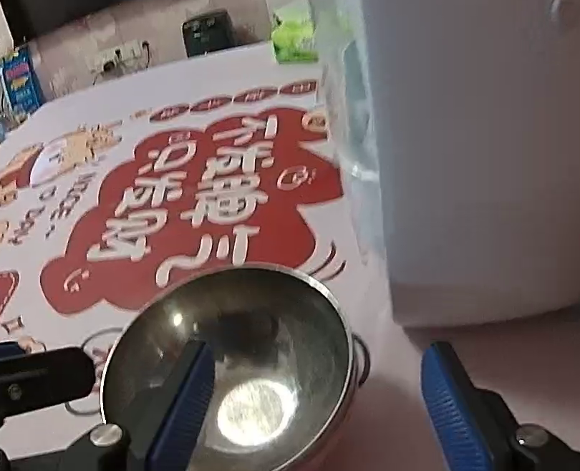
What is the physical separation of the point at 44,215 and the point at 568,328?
532mm

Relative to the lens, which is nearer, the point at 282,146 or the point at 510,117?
the point at 510,117

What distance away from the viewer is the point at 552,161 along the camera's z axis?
147 mm

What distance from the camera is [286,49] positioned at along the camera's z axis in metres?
0.672

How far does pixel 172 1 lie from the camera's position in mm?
1851

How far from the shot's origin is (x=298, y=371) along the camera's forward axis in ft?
0.664

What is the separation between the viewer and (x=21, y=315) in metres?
0.337

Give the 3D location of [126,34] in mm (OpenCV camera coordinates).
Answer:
(-844, -1017, 1960)

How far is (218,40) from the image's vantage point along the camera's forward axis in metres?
1.751

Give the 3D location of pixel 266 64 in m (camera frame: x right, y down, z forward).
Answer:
(-0.043, -0.288, 0.705)

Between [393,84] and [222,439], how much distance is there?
17.7 centimetres

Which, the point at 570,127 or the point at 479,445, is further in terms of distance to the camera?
the point at 570,127

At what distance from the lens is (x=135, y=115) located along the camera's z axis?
0.650m

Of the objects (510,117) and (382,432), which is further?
(382,432)

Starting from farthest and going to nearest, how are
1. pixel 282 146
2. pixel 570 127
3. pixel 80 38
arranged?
pixel 80 38 > pixel 282 146 > pixel 570 127

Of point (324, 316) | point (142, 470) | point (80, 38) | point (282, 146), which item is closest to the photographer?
point (142, 470)

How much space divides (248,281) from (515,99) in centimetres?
15.0

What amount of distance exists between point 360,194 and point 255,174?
0.809 feet

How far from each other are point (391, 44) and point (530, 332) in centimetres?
18.9

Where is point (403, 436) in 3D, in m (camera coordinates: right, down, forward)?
(0.056, 0.102, 0.202)

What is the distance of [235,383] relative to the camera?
0.217 m

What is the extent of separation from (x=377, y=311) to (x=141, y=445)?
21.1 centimetres

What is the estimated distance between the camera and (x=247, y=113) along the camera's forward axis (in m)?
0.554
